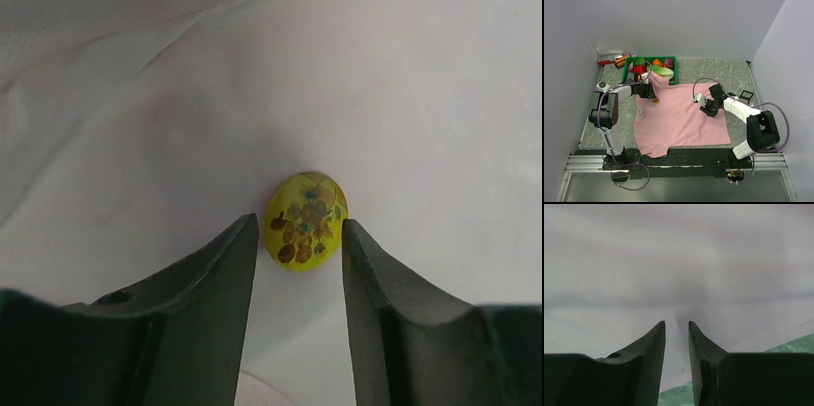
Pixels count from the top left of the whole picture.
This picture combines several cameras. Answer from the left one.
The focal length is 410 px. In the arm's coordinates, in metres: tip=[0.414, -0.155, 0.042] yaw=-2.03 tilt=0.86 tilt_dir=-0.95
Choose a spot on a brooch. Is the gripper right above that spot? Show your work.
Brooch: at (307, 219)
Spot straight below the gripper: (279, 215)
Gap right in the picture: about 0.011 m
Gap up in the picture: about -0.002 m
Picture right, in the arm's axes = (cos(yaw), sin(yaw)) = (cos(-2.03), sin(-2.03)) = (-0.443, -0.896)
Picture up, in the arm's axes = (-sin(yaw), cos(yaw)) = (0.896, -0.443)
Move = gap right * picture right + gap up * picture up = 0.011 * (-0.443, -0.896) + (-0.002) * (0.896, -0.443) = (-0.007, -0.009) m
Goal = tip + move = (0.414, -0.155) + (-0.007, -0.009) = (0.407, -0.164) m
Length of the move = sqrt((-0.007)^2 + (-0.009)^2) = 0.011 m
Lined up (within 0.02 m)? 0.011 < 0.02, so yes
